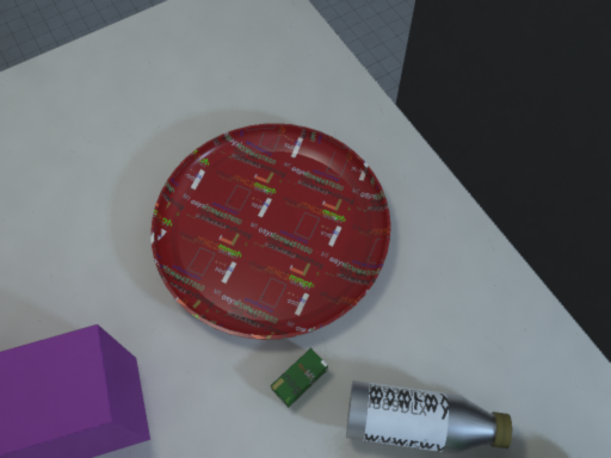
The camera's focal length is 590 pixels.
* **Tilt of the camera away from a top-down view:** 26 degrees
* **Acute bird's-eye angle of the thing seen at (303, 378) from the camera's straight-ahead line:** 49 degrees
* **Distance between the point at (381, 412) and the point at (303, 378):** 8.2 cm
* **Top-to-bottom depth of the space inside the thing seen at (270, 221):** 2.0 cm
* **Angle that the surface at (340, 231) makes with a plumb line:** 90 degrees
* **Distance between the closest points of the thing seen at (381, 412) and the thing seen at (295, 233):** 5.8 cm
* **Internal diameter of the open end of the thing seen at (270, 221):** 24.4 cm
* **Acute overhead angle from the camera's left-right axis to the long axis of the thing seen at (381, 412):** 8 degrees
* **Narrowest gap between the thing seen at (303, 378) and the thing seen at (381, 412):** 2.7 cm
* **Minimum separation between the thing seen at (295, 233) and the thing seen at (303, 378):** 1.4 cm
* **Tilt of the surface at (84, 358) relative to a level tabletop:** 0 degrees
